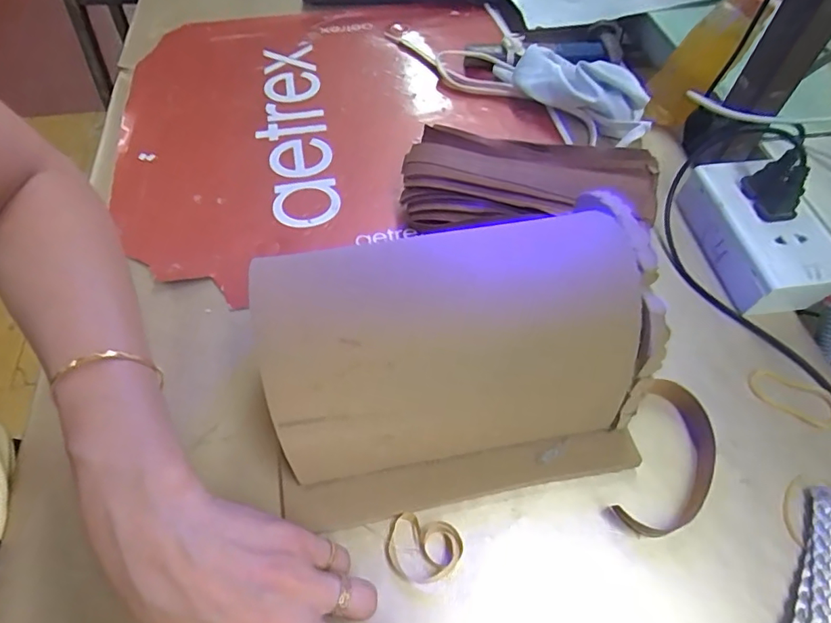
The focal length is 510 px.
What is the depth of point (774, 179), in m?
0.352
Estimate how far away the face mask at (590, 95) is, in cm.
46.5
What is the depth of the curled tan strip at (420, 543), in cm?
27.4
